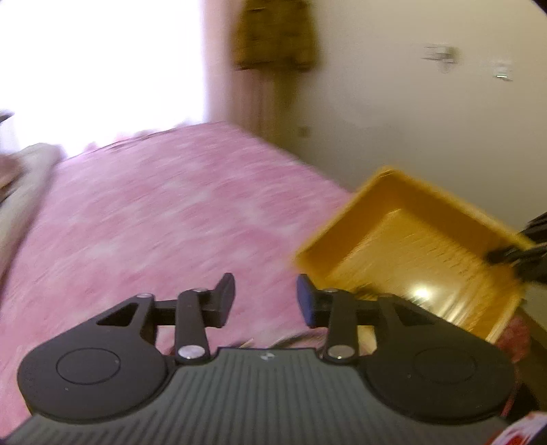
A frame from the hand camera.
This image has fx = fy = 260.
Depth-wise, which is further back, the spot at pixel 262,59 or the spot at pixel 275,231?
the spot at pixel 262,59
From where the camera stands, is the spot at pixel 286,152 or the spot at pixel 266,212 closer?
the spot at pixel 266,212
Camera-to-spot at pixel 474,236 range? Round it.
25cm
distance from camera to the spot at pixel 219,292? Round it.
10cm
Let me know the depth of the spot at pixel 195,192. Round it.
61cm
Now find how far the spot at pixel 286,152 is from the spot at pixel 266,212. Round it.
182cm
